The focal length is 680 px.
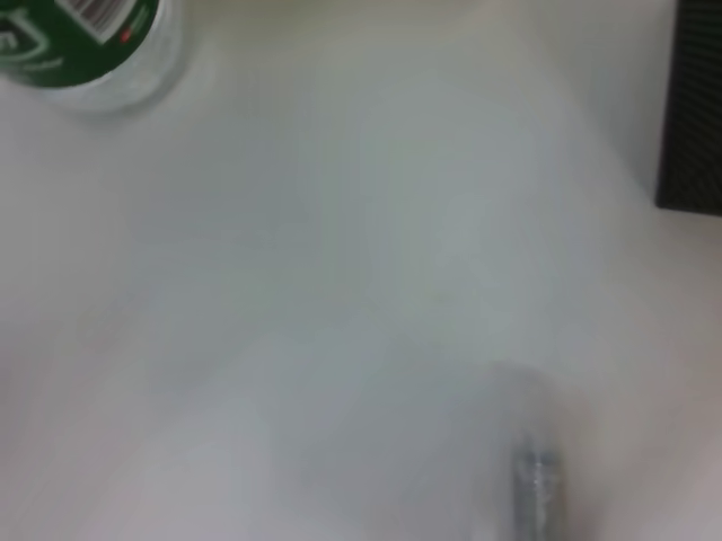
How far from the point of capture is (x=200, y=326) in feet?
0.677

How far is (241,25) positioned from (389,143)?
6.2cm

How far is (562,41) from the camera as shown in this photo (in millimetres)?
212

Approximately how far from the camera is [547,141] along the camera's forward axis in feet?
0.682

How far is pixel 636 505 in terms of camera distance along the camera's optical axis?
0.627 ft

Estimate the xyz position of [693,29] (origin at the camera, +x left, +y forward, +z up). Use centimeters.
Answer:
(-8.8, 18.8, 6.6)

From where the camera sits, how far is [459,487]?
0.639 feet

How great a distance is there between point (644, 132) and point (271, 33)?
0.391ft

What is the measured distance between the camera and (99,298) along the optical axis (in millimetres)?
210

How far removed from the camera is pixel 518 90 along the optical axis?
211mm

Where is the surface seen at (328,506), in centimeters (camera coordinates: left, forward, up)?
(1.1, 19.7, -6.7)

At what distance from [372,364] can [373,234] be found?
0.128 ft

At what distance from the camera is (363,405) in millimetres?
200

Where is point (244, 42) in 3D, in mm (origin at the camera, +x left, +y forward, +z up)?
(40, 219, 73)

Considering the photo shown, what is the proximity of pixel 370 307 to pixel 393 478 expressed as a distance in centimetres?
5.0

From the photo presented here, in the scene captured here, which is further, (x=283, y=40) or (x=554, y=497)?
(x=283, y=40)

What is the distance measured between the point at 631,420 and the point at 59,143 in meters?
0.192

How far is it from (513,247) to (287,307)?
0.070 meters

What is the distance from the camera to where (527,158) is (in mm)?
207
